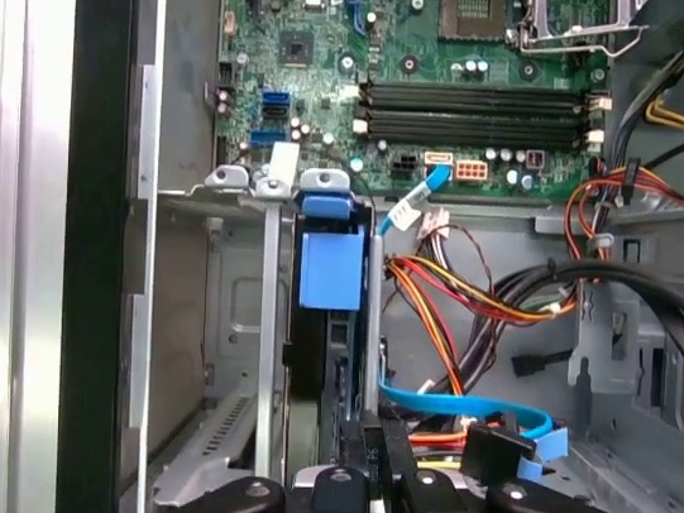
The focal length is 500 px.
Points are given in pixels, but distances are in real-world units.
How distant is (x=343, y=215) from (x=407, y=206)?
0.101m

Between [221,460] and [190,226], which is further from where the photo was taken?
[190,226]

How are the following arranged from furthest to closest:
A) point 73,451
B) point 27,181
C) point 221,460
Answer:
point 27,181 > point 221,460 > point 73,451

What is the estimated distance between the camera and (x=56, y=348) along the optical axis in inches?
13.27

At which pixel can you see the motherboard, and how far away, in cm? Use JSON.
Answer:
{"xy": [444, 66], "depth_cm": 31.2}

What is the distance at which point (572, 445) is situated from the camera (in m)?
0.307

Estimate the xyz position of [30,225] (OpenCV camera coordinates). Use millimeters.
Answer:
(-211, -21, 336)

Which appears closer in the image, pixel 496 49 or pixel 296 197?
pixel 296 197

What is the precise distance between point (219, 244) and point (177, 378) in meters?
0.099

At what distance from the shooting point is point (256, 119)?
12.30 inches

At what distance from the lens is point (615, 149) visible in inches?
12.05

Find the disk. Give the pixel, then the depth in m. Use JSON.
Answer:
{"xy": [331, 267], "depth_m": 0.175}

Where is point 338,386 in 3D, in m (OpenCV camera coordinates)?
(-0.001, 0.047, 0.180)

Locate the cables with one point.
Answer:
(468, 307)

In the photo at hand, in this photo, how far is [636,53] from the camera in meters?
0.308

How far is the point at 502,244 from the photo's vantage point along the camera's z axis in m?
0.324

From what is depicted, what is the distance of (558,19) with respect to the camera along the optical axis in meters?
0.310

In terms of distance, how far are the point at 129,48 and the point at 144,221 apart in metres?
0.056

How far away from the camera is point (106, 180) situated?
0.521ft

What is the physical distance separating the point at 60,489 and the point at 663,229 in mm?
283
